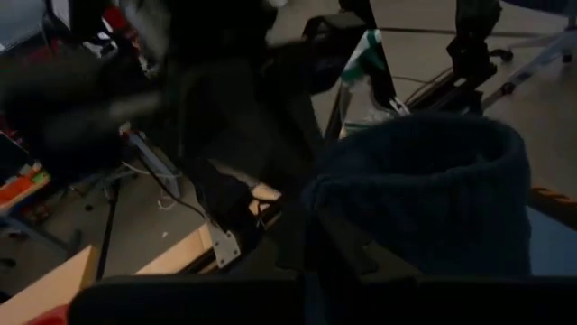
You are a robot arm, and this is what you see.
What's the z-distance of the surface at [369, 150] from the camera?
Answer: About 0.133 m
between the surface at [284, 189] and the surface at [269, 257] which is further from camera
Answer: The surface at [284, 189]
I need the actual distance from the surface at [284, 189] to the surface at [540, 268], not the on-screen one.
Answer: About 0.387 m
How far is it from the surface at [269, 257] over to the surface at [253, 201]?
Answer: About 0.469 m
Guess how far the surface at [540, 268] is from the lens.
Answer: About 0.351 m
Which lies at a shorter distance from the camera: the surface at [512, 270] or the surface at [253, 201]?
Answer: The surface at [512, 270]
So how far away from us is the surface at [337, 170] in this picture?
Answer: About 0.132 m
